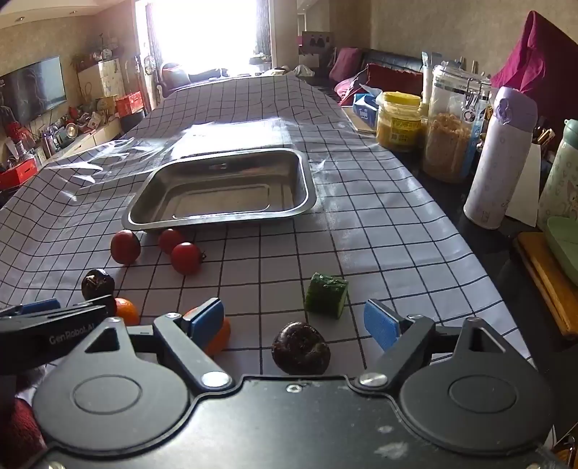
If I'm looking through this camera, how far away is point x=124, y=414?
37 mm
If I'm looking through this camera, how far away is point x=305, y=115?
662 mm
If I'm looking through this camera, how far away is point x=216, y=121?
666 mm
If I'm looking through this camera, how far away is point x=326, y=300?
203 mm
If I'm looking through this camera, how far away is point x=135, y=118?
3136 mm
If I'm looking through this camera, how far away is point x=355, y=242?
291 mm
